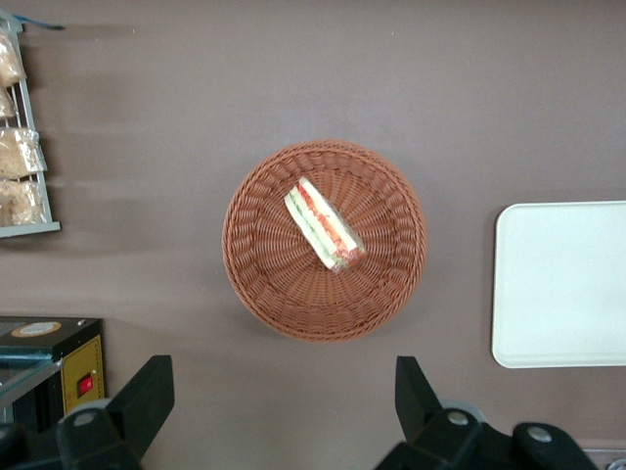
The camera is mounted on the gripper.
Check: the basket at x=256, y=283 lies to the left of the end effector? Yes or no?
yes
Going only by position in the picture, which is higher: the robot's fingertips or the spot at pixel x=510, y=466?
The robot's fingertips are higher in the picture.
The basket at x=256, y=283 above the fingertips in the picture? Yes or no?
Yes.
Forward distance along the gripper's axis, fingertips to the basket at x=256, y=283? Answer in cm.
The basket at x=256, y=283 is 41.2 centimetres ahead.
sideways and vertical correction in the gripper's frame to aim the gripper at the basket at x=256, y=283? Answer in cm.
Move 7.6 centimetres left and 8.3 centimetres down.
